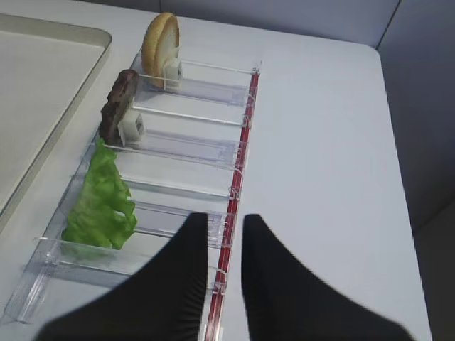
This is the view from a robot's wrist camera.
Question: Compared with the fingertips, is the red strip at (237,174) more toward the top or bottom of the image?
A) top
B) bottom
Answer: A

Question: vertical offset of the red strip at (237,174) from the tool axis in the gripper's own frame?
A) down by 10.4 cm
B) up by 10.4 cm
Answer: A

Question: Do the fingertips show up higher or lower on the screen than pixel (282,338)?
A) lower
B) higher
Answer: B

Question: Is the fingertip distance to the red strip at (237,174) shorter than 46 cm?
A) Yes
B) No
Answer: A

